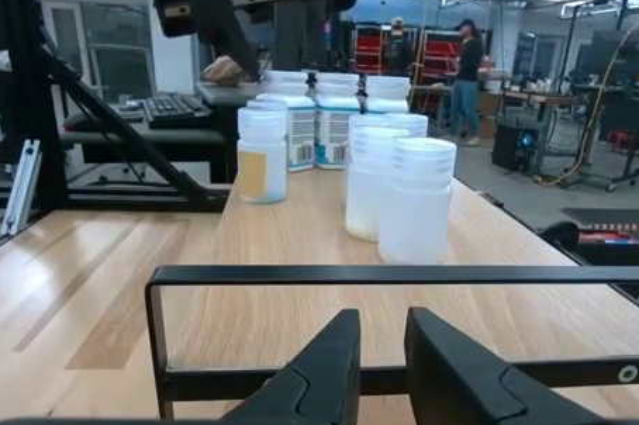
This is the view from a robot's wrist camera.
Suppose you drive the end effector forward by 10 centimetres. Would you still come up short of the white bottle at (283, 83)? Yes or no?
Yes
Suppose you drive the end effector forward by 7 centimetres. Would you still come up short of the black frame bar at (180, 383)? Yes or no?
No
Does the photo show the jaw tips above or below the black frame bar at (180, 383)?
In the photo, the jaw tips are above the black frame bar at (180, 383).
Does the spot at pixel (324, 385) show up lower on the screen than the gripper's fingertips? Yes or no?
Yes.
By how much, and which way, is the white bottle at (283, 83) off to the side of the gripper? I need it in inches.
My estimate is 2.6 inches to the left.
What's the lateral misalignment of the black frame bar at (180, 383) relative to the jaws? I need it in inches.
Just about 2.6 inches to the left.
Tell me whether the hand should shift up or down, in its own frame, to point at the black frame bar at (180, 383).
Move down.
